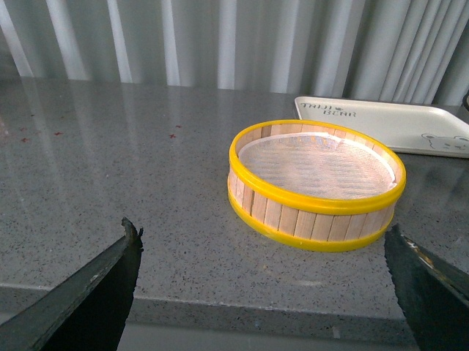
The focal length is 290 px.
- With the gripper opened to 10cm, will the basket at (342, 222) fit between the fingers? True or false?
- false
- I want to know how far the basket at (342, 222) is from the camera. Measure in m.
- 0.295m
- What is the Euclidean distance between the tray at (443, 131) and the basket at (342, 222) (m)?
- 0.516m
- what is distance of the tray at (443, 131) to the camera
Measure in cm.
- 64.0cm
